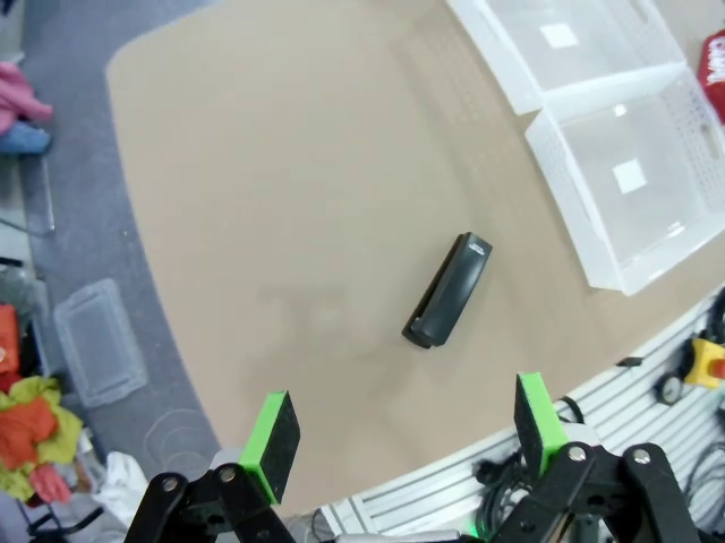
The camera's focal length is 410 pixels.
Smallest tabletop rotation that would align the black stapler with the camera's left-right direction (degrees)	59
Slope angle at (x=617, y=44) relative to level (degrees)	2
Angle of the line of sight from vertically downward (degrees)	5
